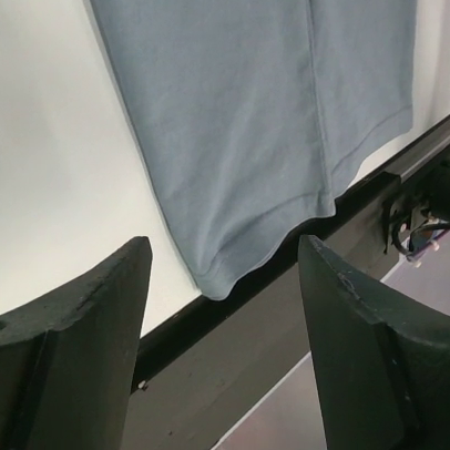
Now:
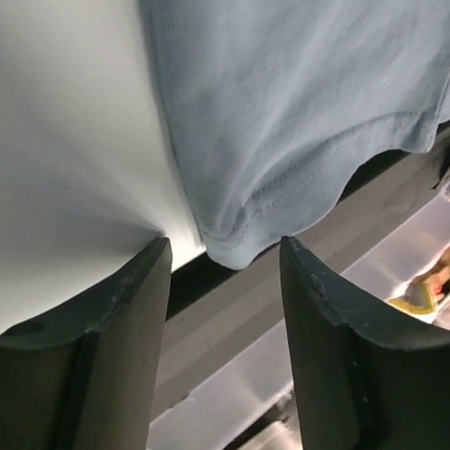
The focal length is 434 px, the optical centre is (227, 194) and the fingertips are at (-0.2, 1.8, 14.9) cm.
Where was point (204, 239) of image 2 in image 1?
[196, 280]
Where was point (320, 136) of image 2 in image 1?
[254, 213]
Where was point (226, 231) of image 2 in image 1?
[205, 269]
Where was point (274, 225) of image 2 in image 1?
[235, 267]
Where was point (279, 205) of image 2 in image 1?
[236, 254]
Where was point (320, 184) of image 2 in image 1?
[260, 239]
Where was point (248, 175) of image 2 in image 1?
[211, 236]
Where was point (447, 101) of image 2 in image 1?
[335, 183]
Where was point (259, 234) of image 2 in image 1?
[228, 273]
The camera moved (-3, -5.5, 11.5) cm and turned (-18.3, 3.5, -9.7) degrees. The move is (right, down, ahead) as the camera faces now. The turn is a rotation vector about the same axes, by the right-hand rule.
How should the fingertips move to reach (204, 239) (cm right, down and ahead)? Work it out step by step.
Match in image 1: (196, 280)
Lens distortion: small
Corrected for the turn = (196, 280) rotated by (18.3, -3.5, 9.7) degrees = (167, 132)
Parallax in y = 132 − 239 = -107 px
Pixels from centre = 132 − 194 = -62 px
Depth = (focal length × move down − pixels from centre × move ahead) ÷ parallax = (434 × (-5.5) − (-62) × 11.5) ÷ (-107) = (-2387 − (-713)) ÷ (-107) = -1674 ÷ (-107) = 15.6 cm
Right of the camera = (x − centre x) × depth ÷ focal length = (204 − 227) × 15.6 ÷ 434 = -0.8 cm
Down from the camera = (y − centre y) × depth ÷ focal length = (239 − 194) × 15.6 ÷ 434 = 1.6 cm
Offset = (right, down, depth) − fingertips = (-0.8, 1.6, 15.6) − (-0.2, 1.8, 14.9) = (-0.6, -0.2, 0.7) cm
Between the fingers? maybe
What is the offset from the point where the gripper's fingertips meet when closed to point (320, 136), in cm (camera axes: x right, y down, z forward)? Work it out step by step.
Match in image 1: (254, 213)
Lens distortion: small
Corrected for the turn = (254, 213) rotated by (18.3, -3.5, 9.7) degrees = (236, 74)
Parallax in x = 236 − 320 = -84 px
Pixels from centre = 236 − 227 = 9 px
Depth = (focal length × move right − pixels from centre × move ahead) ÷ parallax = (434 × (-3) − 9 × 11.5) ÷ (-84) = (-1302 − 103.5) ÷ (-84) = -1405.5 ÷ (-84) = 16.7 cm
Right of the camera = (x − centre x) × depth ÷ focal length = (320 − 227) × 16.7 ÷ 434 = 3.6 cm
Down from the camera = (y − centre y) × depth ÷ focal length = (136 − 194) × 16.7 ÷ 434 = -2.2 cm
Offset = (right, down, depth) − fingertips = (3.6, -2.2, 16.7) − (-0.2, 1.8, 14.9) = (3.8, -4.0, 1.8) cm
Between the fingers? no
